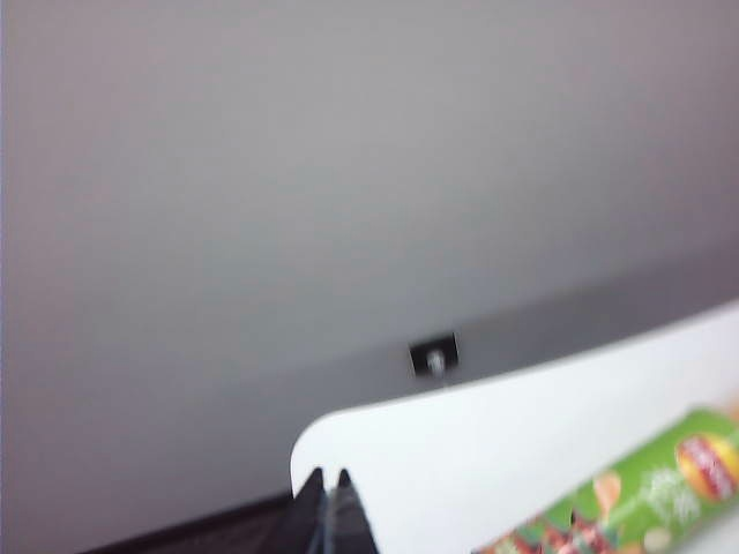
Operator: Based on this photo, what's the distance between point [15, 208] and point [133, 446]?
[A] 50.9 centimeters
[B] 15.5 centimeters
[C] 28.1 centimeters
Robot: A
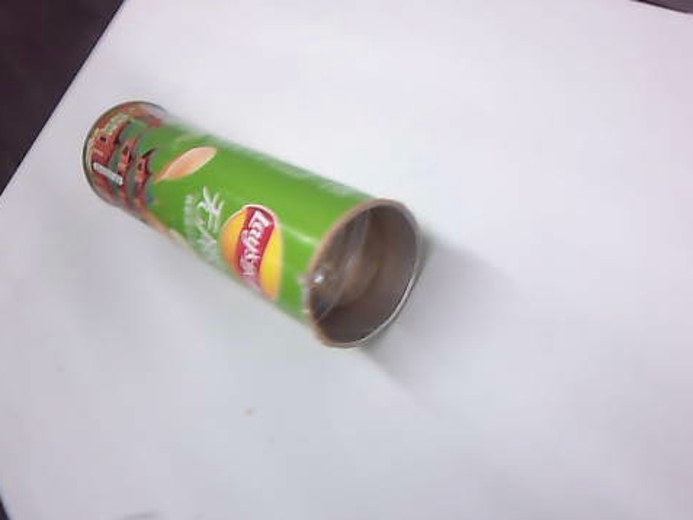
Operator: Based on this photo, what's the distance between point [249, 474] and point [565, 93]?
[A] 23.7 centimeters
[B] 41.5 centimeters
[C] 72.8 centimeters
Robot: A
